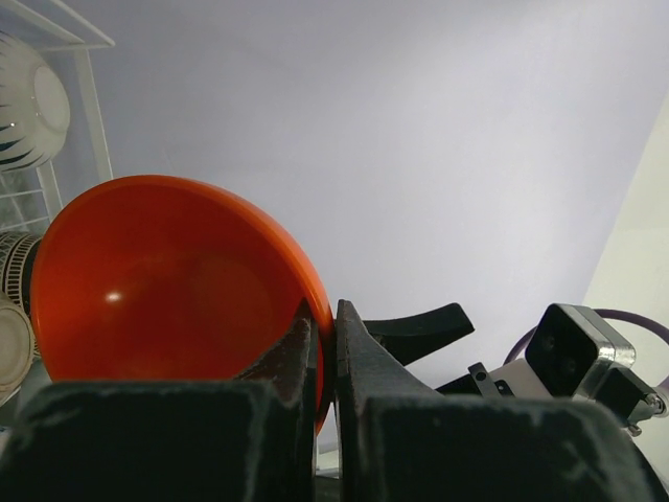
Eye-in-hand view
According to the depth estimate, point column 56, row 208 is 415 mm from the camera.
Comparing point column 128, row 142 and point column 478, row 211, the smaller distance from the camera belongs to point column 128, row 142.
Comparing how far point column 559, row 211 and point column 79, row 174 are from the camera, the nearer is point column 79, row 174.
